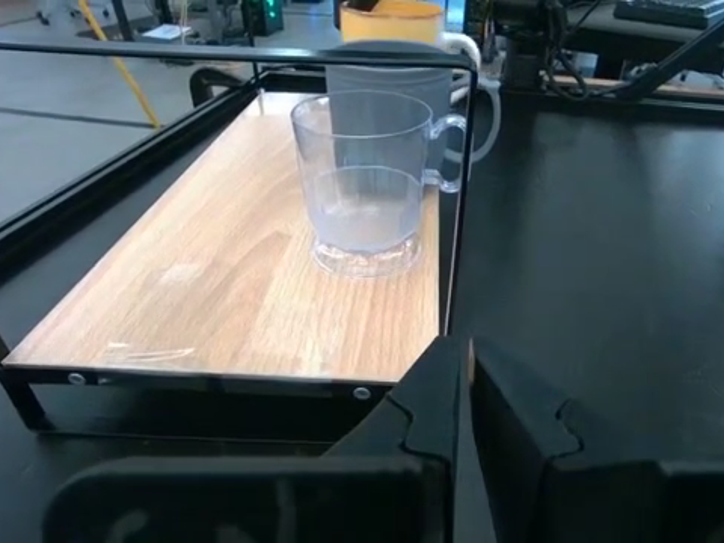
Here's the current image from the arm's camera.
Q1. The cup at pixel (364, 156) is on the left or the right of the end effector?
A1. Left.

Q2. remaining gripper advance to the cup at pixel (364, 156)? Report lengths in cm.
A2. Roughly 14.8 cm ahead of the tips.

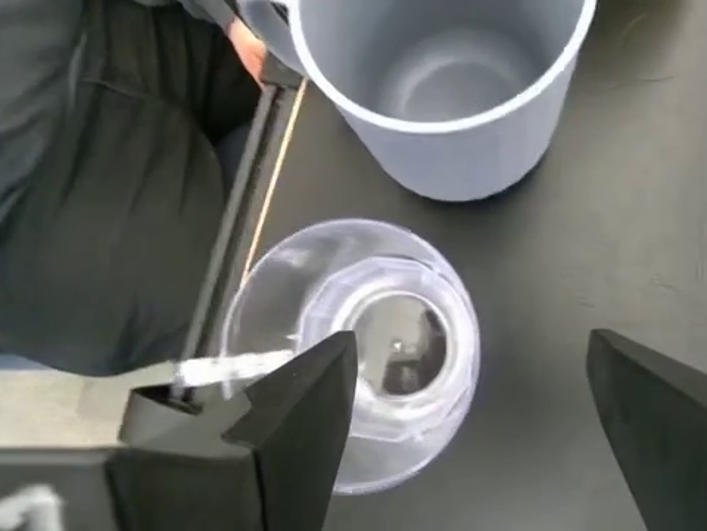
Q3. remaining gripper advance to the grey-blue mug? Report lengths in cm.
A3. Roughly 15.3 cm ahead of the tips.

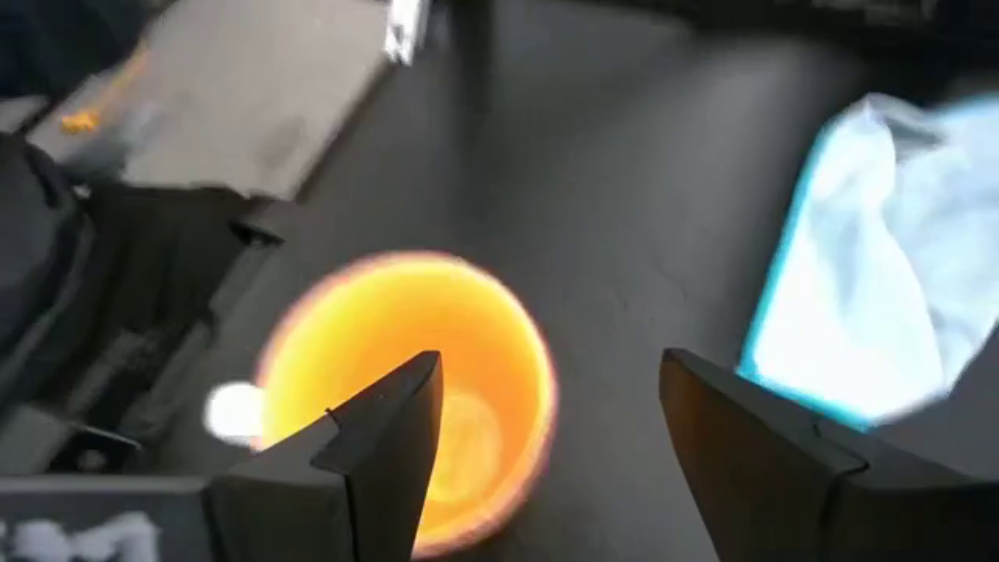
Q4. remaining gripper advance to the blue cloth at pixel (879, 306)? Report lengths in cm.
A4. Roughly 12.6 cm ahead of the tips.

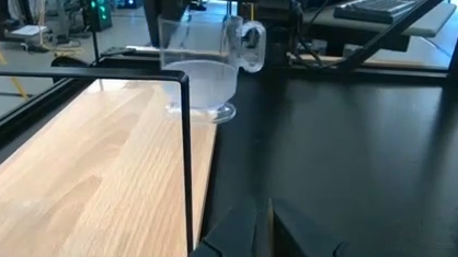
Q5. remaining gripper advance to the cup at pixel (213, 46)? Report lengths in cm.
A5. Roughly 22.8 cm ahead of the tips.

